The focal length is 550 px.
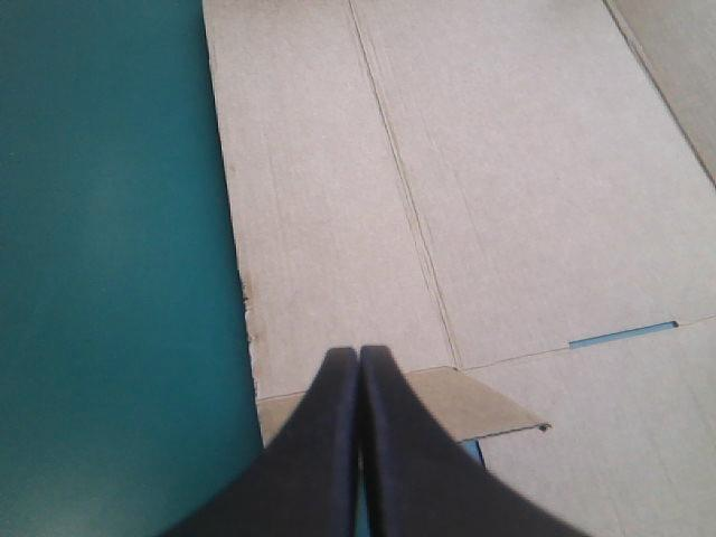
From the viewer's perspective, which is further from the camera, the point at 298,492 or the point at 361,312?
the point at 361,312

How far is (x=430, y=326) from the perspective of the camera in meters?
0.28

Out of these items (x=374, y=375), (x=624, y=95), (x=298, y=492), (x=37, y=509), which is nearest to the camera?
(x=298, y=492)

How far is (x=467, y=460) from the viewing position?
75 millimetres

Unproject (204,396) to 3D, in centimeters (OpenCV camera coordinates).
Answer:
(-7.0, 7.3, 26.0)

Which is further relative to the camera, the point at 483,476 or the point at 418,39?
the point at 418,39

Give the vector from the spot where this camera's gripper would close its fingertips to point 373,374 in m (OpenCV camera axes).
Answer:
(0.002, -0.007, -0.019)

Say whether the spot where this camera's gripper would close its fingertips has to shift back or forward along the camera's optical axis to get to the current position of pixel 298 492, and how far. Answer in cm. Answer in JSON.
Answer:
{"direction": "back", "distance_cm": 5.3}

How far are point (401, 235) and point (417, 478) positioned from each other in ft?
0.76

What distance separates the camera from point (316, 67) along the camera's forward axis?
348mm

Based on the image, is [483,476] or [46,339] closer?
[483,476]

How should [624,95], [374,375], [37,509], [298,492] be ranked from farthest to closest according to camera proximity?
1. [624,95]
2. [37,509]
3. [374,375]
4. [298,492]

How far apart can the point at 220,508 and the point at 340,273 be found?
22.5 centimetres

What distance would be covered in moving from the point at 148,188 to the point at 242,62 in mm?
102

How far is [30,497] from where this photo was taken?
24.1 centimetres

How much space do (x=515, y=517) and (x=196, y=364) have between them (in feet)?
0.75

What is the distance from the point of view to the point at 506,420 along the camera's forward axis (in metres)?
0.25

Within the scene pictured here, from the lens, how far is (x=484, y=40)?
361 millimetres

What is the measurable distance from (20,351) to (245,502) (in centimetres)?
25.1

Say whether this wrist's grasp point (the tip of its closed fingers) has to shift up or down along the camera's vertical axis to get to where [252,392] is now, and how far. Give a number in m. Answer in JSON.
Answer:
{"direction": "down", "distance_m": 0.040}

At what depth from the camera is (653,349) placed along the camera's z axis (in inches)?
10.87

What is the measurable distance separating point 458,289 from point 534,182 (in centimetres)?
8.1

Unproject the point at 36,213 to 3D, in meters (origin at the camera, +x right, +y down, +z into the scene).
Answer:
(-0.171, -0.015, 0.301)

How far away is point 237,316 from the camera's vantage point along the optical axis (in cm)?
27.8

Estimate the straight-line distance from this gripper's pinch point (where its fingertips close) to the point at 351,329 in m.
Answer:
0.16

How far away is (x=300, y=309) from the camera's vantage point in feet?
0.92

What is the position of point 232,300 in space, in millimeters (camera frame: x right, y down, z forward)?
(-62, 30, 281)
